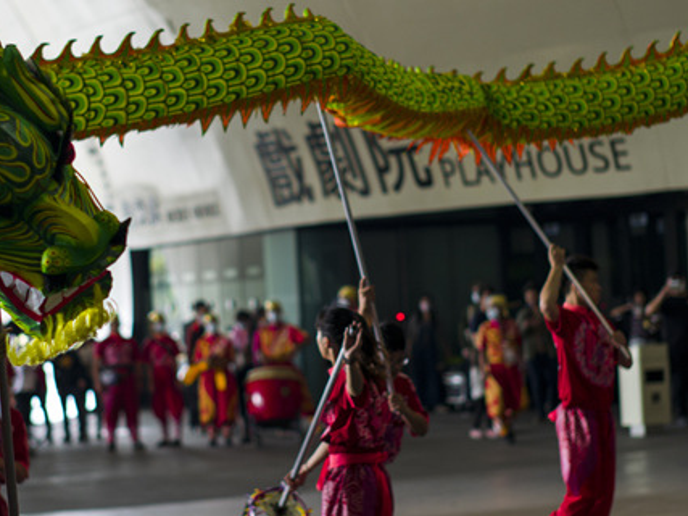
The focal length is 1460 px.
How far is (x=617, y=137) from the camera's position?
1790 centimetres

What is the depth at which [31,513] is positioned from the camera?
1226 centimetres

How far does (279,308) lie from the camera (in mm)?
18188

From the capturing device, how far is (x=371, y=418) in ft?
20.7

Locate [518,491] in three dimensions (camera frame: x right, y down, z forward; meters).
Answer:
(1.43, 1.92, 12.17)

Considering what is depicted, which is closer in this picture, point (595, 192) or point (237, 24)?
point (237, 24)

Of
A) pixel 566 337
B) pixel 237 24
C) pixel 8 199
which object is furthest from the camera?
pixel 566 337

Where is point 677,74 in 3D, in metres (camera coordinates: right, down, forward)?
(1.53, -0.84, 6.82)

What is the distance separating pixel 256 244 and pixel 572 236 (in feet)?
17.5

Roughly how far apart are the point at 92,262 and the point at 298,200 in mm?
18070

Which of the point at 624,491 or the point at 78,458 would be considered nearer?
the point at 624,491

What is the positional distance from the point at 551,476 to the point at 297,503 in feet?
23.8

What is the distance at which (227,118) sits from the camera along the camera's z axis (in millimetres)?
5023

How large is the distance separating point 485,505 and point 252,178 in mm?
11541

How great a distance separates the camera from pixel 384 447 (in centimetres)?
631

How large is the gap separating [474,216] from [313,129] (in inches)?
104

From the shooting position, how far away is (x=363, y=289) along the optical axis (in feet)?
20.8

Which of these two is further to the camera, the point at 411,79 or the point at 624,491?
the point at 624,491

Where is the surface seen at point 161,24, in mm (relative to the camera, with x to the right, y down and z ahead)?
(-2691, -3441, 21471)

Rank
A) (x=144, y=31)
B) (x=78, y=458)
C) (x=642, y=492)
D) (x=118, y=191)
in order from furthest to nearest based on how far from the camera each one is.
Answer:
(x=118, y=191)
(x=144, y=31)
(x=78, y=458)
(x=642, y=492)

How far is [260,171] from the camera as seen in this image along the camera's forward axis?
22007 mm

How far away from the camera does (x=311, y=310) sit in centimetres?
2190

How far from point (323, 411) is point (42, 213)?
3118 mm
